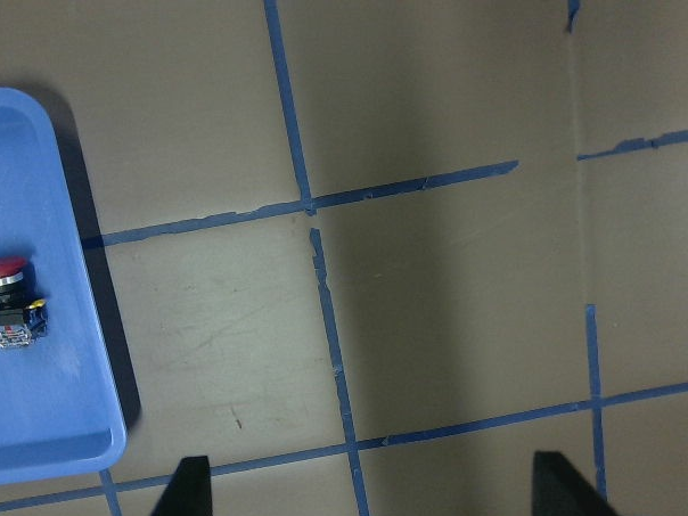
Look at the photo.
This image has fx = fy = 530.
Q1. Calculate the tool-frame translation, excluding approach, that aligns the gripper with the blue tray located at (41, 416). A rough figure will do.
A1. Shift 28 centimeters to the left and 11 centimeters down.

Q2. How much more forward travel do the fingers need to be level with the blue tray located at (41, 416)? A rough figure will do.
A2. Something like 32 centimeters.

